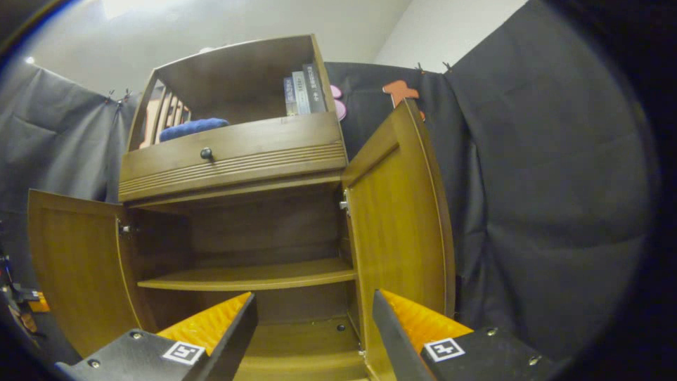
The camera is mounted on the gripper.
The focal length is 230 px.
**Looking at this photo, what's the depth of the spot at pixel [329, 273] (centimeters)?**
45.4

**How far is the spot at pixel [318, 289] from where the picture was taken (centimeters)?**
72.1

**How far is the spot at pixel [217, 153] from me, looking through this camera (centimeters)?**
41.6

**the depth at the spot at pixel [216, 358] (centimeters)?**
5.8

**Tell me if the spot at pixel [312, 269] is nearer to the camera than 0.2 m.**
no

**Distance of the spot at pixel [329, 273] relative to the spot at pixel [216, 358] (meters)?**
0.415

